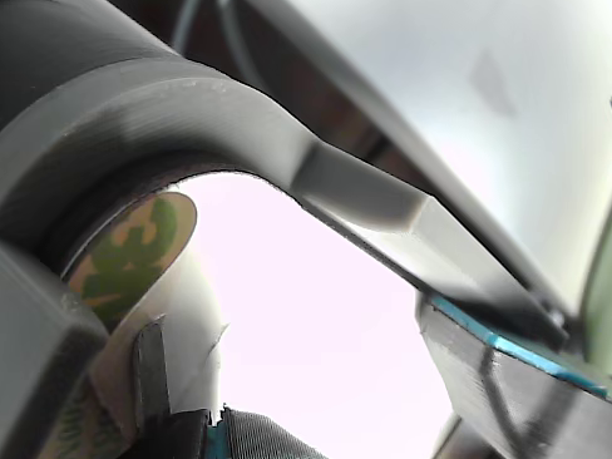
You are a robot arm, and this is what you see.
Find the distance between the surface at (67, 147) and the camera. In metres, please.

0.100 metres

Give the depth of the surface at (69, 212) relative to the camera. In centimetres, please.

10.4 centimetres

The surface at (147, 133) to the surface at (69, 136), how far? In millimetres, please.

12 millimetres

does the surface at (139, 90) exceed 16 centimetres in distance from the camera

no

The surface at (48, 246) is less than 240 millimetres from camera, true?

yes

